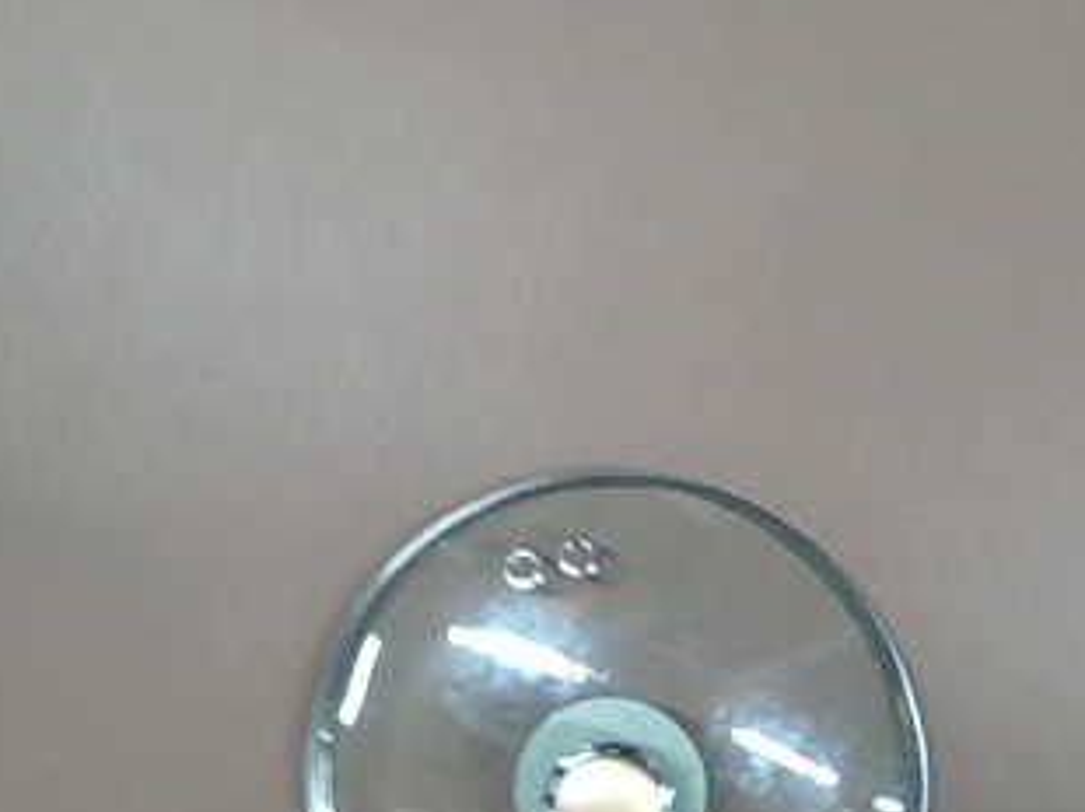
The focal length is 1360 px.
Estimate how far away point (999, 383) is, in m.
0.525
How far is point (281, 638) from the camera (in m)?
0.542
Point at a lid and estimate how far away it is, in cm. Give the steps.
Pixel: (617, 736)
Opposite edges: (309, 777), (925, 777)
Size in the image = 925 - 309 = 616 px
True size ≈ 24.2 cm
Distance = focal length * true size / size in the image = 1360 * 24.2 / 616 = 53.4 cm
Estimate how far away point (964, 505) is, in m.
0.526
